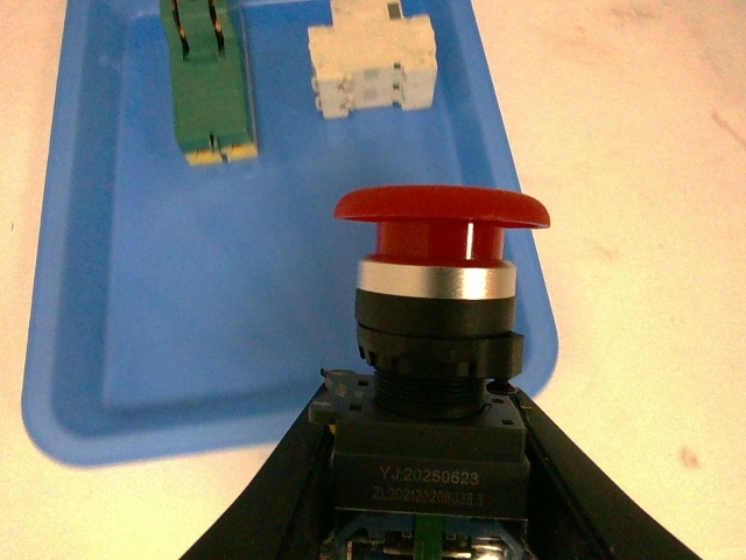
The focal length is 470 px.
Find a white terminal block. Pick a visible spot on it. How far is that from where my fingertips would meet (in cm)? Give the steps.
Where the fingertips would meet: at (413, 385), depth ~ 10.2 cm
White terminal block: at (374, 58), depth ~ 27.4 cm
Forward = object depth - fingertip depth = 27.4 - 10.2 = 17.2 cm
Right of the fingertips ~ -0.8 cm
Down from the fingertips ~ -15.6 cm
Distance = sqrt(forward**2 + right**2 + down**2) = sqrt(17.2**2 + (-0.8)**2 + (-15.6)**2) = 23.2 cm
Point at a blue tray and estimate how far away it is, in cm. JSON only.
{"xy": [195, 288], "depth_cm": 26.7}
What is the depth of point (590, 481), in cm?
7.1
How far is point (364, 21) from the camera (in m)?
0.282
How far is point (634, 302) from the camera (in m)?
0.268
